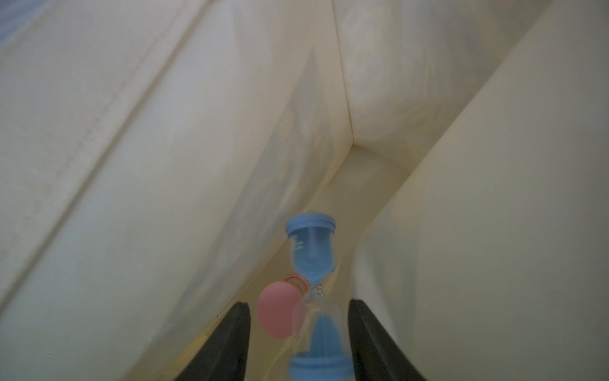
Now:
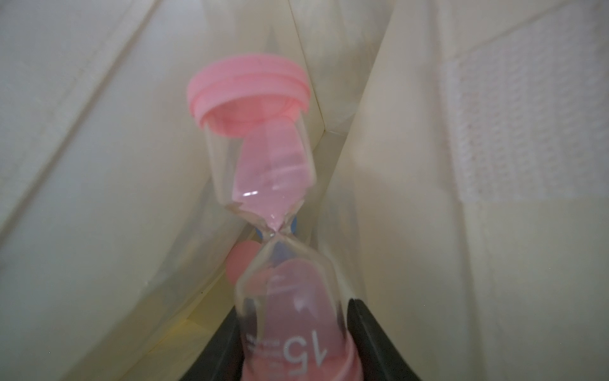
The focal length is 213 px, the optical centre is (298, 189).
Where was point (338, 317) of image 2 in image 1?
moved
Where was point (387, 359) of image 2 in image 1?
on the gripper
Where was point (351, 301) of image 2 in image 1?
on the gripper
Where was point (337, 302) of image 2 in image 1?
moved
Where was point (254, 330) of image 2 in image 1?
moved
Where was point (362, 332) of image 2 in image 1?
on the gripper
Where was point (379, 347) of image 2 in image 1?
on the gripper
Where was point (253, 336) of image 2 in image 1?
moved
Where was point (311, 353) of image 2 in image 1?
out of view
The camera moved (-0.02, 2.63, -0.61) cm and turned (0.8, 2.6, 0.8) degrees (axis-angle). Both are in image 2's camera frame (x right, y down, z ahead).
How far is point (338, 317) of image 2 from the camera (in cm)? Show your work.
Same point in image 1: it moved, so can't triangulate
Depth by eye ≈ 8.1 cm
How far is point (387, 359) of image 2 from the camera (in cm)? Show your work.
Same point in image 1: it moves with the camera, so can't triangulate
Depth by eye ≈ 6.2 cm
